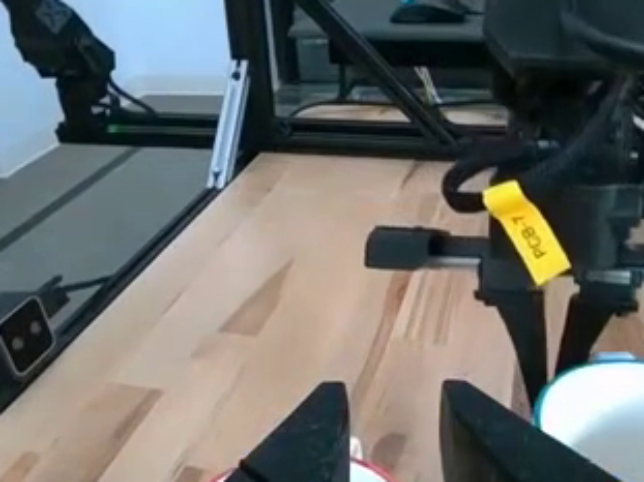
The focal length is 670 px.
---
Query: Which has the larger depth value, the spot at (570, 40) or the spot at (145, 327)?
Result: The spot at (145, 327), I'd say.
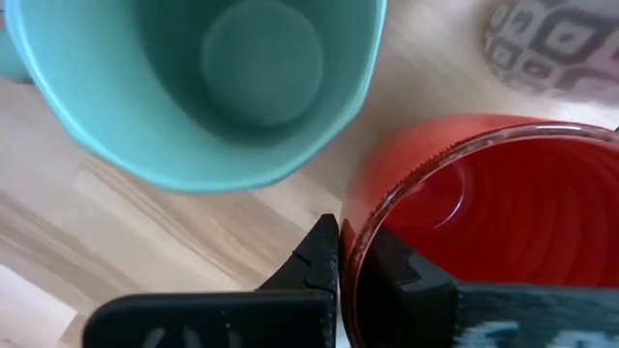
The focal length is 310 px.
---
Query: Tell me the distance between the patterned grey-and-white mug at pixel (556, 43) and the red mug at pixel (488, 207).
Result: 3 inches or so.
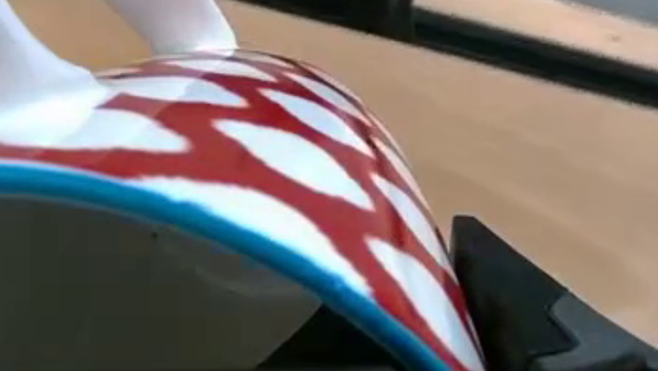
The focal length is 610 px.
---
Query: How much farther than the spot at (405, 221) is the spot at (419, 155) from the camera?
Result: 5 inches farther.
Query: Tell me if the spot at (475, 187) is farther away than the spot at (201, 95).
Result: yes
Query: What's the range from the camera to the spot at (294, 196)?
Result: 3 inches from the camera.
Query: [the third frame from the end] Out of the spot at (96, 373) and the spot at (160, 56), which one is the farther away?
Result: It's the spot at (160, 56).
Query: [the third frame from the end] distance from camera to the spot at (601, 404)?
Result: About 10 inches.
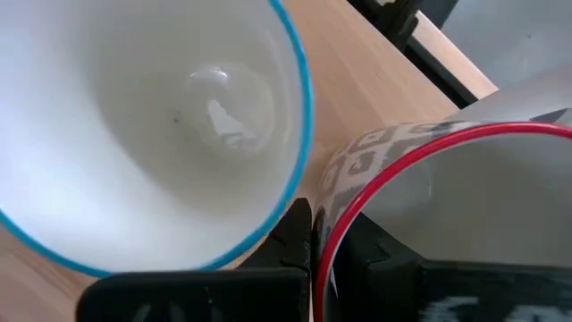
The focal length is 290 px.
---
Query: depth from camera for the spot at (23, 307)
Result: Depth: 9 inches.
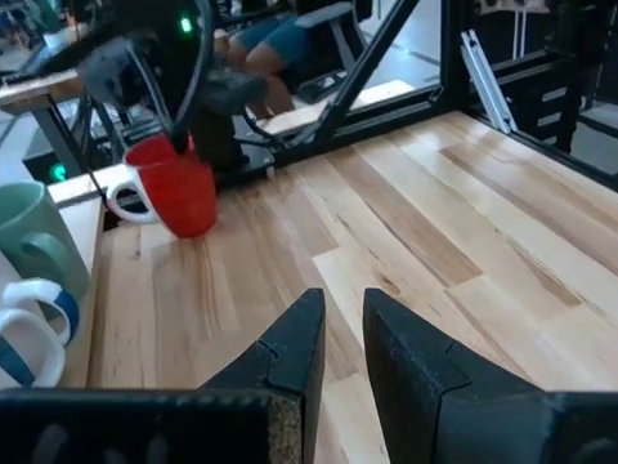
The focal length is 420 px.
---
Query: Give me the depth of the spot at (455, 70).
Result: Roughly 24 inches.
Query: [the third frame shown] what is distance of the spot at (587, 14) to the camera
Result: 10 inches from the camera.
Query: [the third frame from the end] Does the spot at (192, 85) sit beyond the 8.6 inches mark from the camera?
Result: no
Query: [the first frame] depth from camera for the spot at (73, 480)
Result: 15 inches.
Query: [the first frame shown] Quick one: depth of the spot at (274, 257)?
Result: Somewhere near 23 inches.
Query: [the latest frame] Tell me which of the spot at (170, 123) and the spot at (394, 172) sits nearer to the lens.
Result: The spot at (170, 123) is in front.
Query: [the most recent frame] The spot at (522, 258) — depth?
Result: I'd say 15 inches.
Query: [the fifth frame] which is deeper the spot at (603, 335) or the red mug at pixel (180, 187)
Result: The farther one is the red mug at pixel (180, 187).
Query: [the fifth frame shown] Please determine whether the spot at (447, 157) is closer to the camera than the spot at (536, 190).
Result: no
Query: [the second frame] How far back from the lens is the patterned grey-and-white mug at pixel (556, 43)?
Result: Its depth is about 4 inches.
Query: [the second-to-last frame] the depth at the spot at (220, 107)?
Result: It's roughly 6 inches from the lens.
